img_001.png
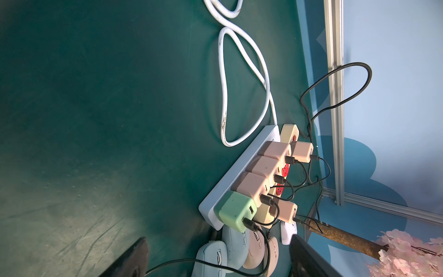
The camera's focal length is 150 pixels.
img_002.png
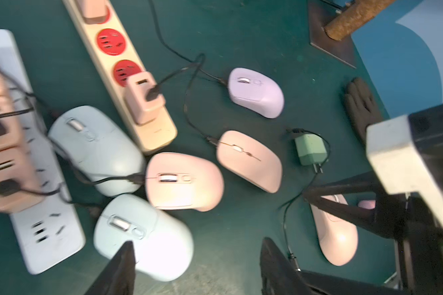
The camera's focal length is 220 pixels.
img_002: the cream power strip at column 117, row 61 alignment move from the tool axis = 9.8 cm left / 1.9 cm up
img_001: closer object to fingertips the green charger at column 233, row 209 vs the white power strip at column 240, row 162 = the green charger
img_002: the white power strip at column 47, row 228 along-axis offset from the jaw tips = 7.4 cm
